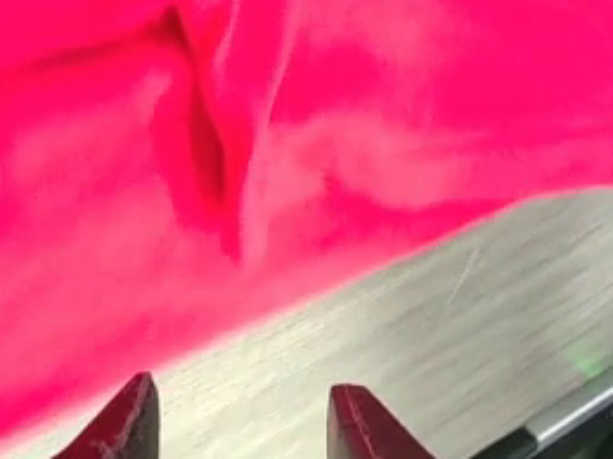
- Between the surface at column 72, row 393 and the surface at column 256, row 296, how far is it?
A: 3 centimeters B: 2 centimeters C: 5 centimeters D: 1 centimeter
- C
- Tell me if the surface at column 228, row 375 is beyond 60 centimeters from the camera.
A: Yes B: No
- B
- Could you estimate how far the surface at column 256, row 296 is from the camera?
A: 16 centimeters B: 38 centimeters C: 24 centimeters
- C
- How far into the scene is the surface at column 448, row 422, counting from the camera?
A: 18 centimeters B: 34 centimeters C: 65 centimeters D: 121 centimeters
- B
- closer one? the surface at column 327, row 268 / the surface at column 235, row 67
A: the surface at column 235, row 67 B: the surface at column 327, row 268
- A
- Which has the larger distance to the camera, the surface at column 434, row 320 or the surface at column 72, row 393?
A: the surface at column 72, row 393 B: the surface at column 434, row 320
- B
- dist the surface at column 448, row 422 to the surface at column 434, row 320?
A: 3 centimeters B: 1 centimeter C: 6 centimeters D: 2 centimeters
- C
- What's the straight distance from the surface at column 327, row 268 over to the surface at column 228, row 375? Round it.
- 4 centimeters
